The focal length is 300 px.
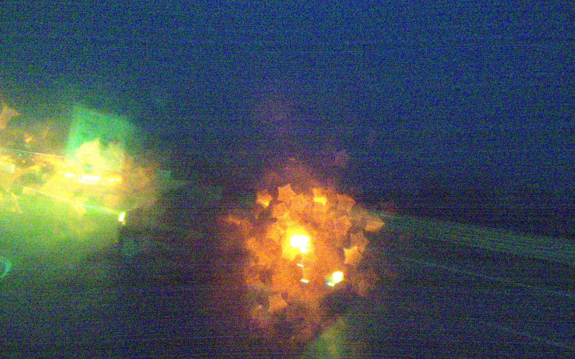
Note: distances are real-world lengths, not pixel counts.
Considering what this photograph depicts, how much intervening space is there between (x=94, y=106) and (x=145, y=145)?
2828mm

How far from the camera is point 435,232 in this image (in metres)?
11.0

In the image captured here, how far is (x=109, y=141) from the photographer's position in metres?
14.0

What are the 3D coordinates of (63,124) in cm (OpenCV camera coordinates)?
(-959, -259, 1255)

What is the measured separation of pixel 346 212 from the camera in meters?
2.99

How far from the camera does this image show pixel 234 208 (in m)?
3.61

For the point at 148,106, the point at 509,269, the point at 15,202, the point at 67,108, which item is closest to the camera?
the point at 15,202

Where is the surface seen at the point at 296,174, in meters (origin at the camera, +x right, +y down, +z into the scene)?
(0.09, -0.14, 3.28)

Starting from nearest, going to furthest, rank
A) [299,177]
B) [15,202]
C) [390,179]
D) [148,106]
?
[390,179], [299,177], [15,202], [148,106]

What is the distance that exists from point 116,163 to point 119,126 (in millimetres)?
1722

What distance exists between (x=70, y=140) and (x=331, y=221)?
1411cm

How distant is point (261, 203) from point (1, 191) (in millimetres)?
12195

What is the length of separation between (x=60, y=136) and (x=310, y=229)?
1576 cm

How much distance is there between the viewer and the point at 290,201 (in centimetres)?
322

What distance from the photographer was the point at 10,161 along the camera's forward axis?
62.2 ft

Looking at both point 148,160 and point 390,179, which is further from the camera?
point 148,160

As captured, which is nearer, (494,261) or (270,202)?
(270,202)

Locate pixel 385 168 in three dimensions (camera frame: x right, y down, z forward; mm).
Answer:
(923, -178, 2821)

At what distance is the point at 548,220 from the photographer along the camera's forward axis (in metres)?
34.2

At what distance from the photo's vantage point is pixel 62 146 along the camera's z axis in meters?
13.7

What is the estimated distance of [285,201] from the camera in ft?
10.8

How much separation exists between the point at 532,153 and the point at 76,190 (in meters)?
15.8

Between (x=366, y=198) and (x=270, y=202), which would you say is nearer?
(x=366, y=198)
